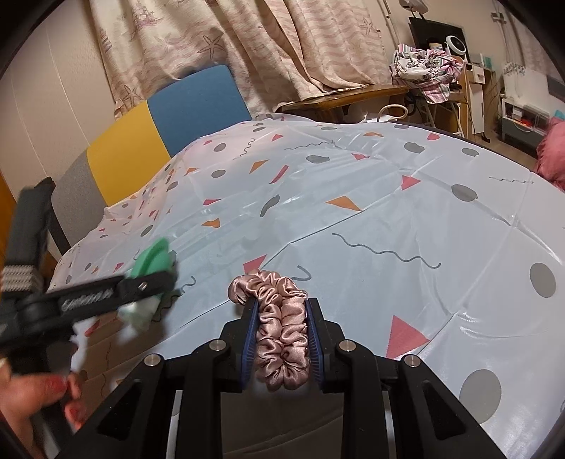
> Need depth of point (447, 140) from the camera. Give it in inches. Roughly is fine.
Estimated at 10 in.
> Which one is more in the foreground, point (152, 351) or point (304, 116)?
It's point (152, 351).
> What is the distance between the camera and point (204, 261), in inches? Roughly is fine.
Maybe 8 in.
